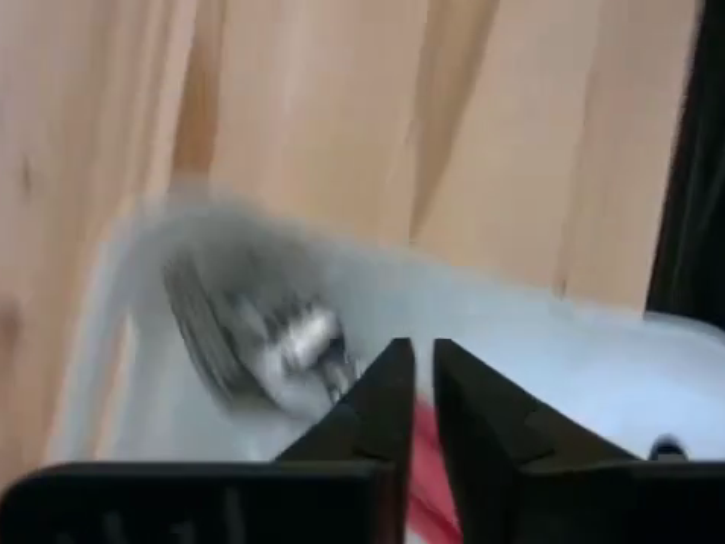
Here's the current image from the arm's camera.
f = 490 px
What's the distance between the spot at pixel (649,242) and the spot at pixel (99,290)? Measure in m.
About 0.245 m.

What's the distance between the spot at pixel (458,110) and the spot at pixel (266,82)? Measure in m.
About 0.082 m.

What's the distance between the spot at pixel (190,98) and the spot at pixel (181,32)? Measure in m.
About 0.026 m.

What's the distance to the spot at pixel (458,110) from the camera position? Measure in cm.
Somewhere near 21.5 cm.

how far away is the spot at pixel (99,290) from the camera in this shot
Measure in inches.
About 7.7 in from the camera.

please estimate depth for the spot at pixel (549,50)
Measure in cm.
Its depth is about 22.0 cm.

